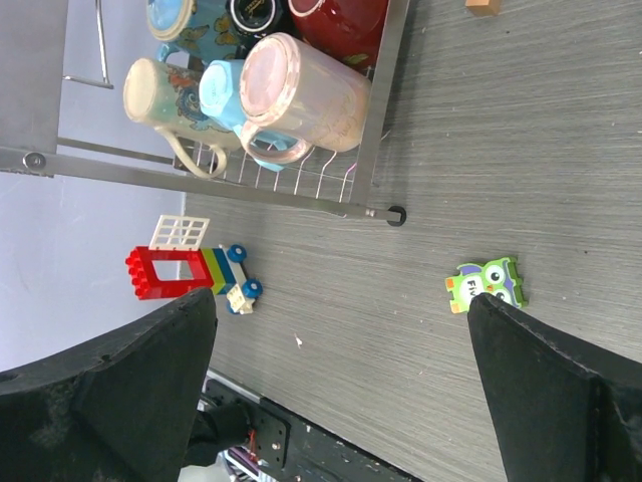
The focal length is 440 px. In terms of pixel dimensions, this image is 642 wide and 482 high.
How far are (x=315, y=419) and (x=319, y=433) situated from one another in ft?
0.060

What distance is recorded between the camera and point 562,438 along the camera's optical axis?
0.269 ft

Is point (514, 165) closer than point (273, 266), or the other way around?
point (514, 165)

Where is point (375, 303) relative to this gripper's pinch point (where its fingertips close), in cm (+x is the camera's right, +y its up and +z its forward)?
(5.9, -5.5, 36.4)

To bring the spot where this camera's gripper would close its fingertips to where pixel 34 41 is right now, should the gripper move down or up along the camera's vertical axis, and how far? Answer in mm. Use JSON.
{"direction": "up", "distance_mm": 120}

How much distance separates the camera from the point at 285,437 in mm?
605

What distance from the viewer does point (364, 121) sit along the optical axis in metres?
0.443

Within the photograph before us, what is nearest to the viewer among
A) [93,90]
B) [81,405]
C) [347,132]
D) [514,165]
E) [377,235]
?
[81,405]

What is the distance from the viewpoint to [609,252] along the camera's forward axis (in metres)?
0.347

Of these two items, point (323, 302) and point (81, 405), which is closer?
point (81, 405)

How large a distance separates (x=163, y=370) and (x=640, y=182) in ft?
1.249

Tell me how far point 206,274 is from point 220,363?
0.596ft

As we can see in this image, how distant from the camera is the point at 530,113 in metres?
0.394

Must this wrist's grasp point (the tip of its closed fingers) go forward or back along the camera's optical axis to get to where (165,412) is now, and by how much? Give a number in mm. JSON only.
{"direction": "back", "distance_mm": 39}

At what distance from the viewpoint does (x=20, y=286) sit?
71.5cm

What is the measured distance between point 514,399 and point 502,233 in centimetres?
33.3

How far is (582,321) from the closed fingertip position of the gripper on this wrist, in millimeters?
309

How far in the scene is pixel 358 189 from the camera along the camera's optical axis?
44.4 cm

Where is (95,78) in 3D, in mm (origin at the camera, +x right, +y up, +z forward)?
(-377, 272, 754)

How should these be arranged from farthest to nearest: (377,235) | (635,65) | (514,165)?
(377,235) → (514,165) → (635,65)

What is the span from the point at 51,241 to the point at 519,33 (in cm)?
74.1

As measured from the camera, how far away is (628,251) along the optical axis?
1.106 feet

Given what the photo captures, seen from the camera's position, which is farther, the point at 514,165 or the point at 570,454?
the point at 514,165

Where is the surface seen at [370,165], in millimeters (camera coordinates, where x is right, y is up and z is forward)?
(52, 78, 449)

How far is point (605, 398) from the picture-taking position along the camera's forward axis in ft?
0.223

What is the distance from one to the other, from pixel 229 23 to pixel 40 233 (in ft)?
1.508

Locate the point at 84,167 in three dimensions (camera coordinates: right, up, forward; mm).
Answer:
(-127, 40, 242)
